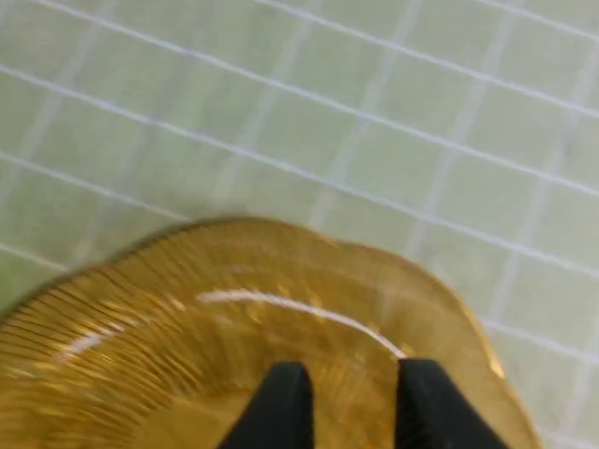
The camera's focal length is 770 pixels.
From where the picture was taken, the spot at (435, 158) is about 0.372 meters away.
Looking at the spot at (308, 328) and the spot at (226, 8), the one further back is the spot at (226, 8).
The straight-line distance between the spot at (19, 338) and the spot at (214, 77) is 0.153 meters.
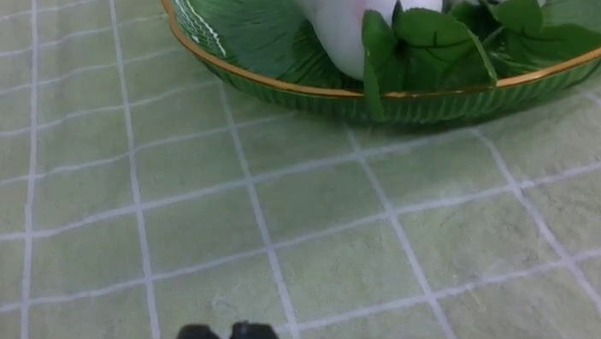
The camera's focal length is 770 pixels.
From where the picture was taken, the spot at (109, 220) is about 0.317 meters away.
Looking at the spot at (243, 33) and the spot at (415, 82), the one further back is the spot at (243, 33).
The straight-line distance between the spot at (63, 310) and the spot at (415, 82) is 0.158 meters.
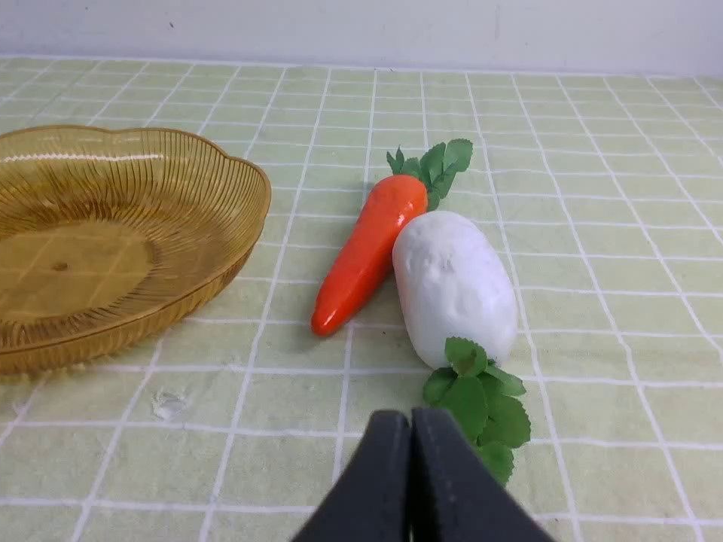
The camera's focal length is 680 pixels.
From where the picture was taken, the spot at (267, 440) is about 0.303 meters away.
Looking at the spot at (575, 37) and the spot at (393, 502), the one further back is the spot at (575, 37).
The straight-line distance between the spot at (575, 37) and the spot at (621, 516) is 0.590 meters.
